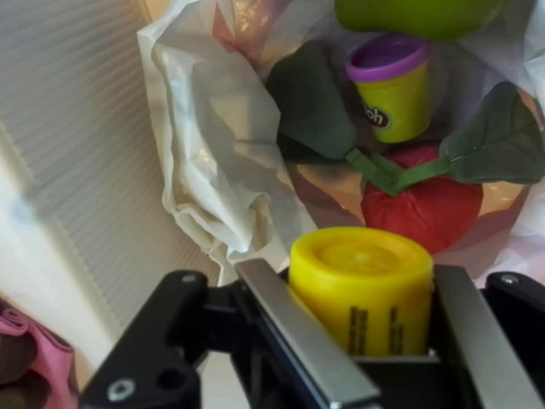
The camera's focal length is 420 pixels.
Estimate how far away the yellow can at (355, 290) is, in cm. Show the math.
Real size ≈ 3.7 cm
Edges: (288, 284), (431, 297)
Size in pixels = √((431 − 288)² + (297 − 284)²) = 144 px
Depth = focal length × real size ÷ size in pixels = 420 × 3.7 ÷ 144 = 10.8 cm
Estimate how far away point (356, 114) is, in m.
0.290
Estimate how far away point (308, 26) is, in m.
0.276
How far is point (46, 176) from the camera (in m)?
0.211
